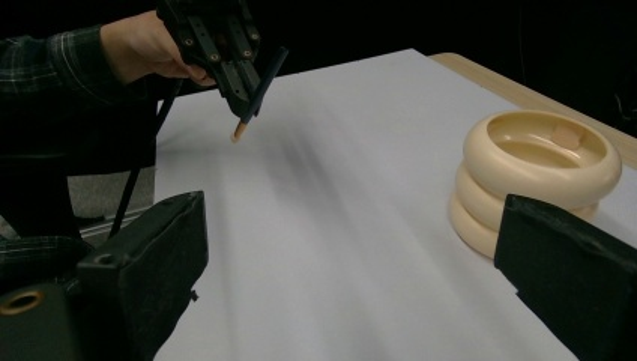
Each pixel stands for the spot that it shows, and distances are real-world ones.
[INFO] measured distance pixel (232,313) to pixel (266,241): 73mm.
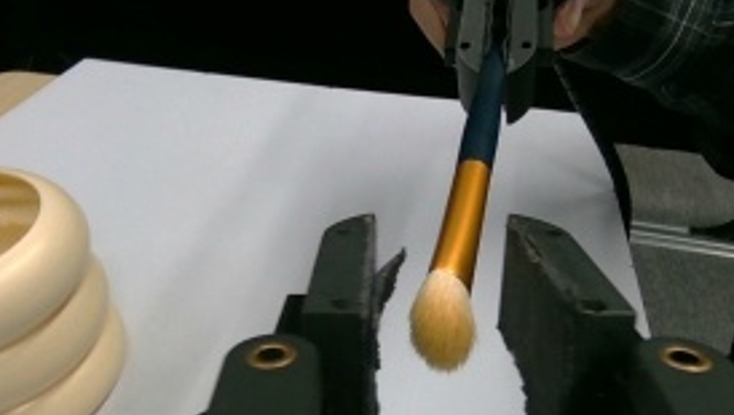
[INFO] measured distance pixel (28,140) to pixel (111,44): 1116mm.
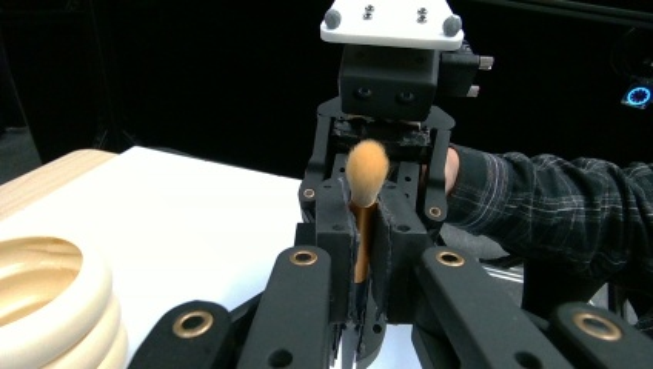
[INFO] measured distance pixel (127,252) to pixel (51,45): 1312mm.
